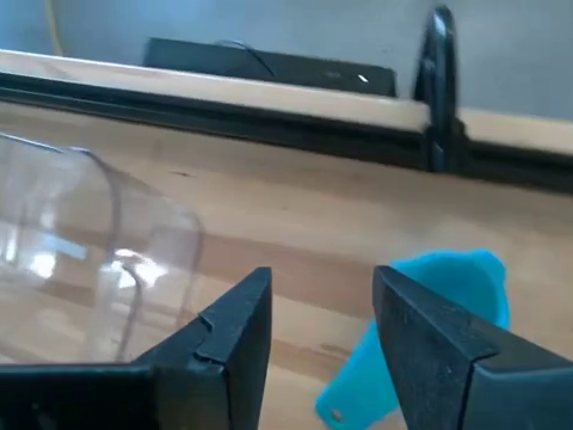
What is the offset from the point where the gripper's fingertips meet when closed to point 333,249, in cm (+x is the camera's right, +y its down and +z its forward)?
(1.9, 0.3, 14.2)

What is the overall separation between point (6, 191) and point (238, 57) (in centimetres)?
48.5

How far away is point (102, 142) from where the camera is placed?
11.81 inches

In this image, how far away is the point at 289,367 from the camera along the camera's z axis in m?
0.25

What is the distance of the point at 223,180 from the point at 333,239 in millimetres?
88

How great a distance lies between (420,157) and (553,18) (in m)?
1.14

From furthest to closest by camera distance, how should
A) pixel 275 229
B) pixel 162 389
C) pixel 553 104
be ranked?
pixel 553 104 → pixel 275 229 → pixel 162 389

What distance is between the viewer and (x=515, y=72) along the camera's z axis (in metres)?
1.04

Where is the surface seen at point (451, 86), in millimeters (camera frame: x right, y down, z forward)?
(87, -67, 201)

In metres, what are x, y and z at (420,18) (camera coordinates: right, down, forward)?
(0.391, -0.571, 1.115)

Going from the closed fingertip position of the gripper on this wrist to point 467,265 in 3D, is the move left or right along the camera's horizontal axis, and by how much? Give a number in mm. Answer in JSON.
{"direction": "right", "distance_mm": 82}

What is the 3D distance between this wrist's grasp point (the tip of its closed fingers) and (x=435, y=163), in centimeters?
14.6

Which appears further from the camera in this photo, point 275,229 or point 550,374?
point 275,229

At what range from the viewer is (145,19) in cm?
134.8

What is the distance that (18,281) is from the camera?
301mm

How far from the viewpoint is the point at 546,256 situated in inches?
8.77

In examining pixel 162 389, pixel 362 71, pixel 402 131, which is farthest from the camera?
pixel 362 71

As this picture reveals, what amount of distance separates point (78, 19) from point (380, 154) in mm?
1586

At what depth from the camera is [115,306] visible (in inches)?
11.03

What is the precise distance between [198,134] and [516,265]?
226 mm

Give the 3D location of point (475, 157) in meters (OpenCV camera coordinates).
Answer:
(0.110, -0.034, 0.223)

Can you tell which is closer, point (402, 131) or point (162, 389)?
point (162, 389)

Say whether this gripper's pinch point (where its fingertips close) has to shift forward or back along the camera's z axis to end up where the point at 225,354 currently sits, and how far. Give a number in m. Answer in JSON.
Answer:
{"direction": "back", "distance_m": 0.049}

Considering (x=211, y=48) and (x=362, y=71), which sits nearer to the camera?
(x=362, y=71)

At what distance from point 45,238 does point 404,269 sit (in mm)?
267

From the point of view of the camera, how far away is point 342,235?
0.25 m

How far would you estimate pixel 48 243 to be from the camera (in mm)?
300
